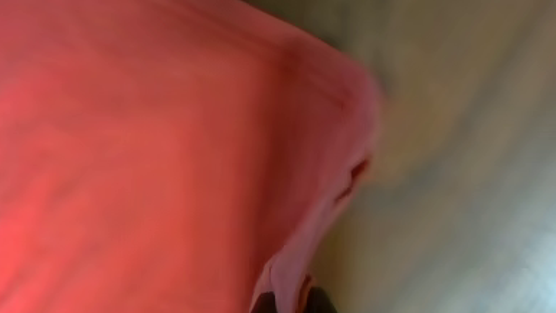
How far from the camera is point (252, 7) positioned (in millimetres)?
230

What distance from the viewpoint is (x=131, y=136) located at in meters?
0.261

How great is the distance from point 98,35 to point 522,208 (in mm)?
232

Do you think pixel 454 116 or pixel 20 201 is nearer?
pixel 454 116

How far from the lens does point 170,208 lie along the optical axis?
26.0cm

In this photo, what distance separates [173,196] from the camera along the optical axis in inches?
10.19

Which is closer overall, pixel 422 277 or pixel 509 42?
pixel 509 42

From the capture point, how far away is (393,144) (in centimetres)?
21.9

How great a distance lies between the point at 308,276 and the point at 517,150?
0.117 meters

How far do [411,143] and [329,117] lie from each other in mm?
41

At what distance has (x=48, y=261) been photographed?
294 mm

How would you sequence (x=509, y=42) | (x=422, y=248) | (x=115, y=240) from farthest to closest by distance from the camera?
(x=115, y=240) > (x=422, y=248) > (x=509, y=42)

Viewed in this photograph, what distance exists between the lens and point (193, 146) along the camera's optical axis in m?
0.251

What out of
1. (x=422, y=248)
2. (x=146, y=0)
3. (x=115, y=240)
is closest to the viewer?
(x=422, y=248)

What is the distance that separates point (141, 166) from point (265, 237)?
0.263ft

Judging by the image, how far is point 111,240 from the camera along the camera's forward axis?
27.6 cm

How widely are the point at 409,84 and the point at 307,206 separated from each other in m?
0.078

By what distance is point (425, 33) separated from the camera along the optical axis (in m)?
0.208

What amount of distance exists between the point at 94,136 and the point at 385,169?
0.536ft

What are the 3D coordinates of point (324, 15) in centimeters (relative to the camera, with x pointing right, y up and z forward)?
(2.2, 6.7, 22.0)

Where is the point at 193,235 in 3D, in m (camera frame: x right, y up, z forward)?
(-0.046, -0.044, 0.259)

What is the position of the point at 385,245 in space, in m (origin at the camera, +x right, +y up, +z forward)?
(0.053, -0.044, 0.228)

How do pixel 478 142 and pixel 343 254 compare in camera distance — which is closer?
pixel 478 142
